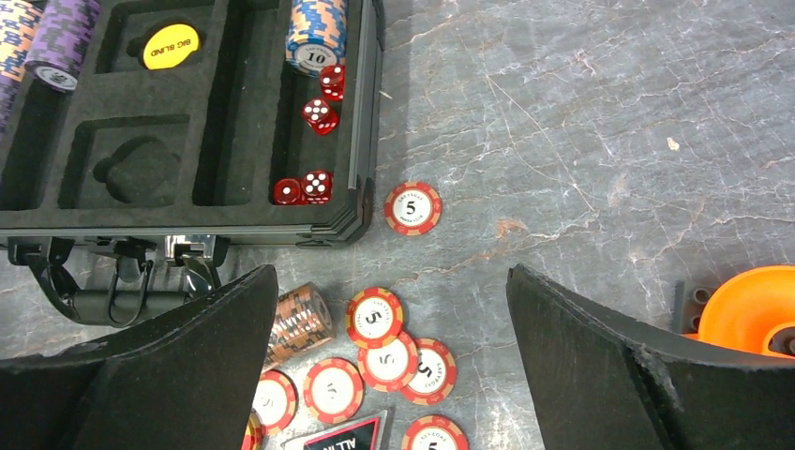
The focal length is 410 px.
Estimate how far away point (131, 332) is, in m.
0.086
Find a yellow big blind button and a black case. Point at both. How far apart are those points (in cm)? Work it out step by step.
Yellow big blind button: pixel (172, 44), depth ≈ 32.1 cm
Black case: pixel (197, 126), depth ≈ 27.1 cm
Gap in the image plane ≈ 9.0 cm
Depth gap = 32.1 − 27.1 = 5.0 cm
Straight-line distance = √(gap in the image plane² + depth gap²) = √(9.0² + 5.0²) = 10.3 cm
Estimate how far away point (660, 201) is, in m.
0.262
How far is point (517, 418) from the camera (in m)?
0.241
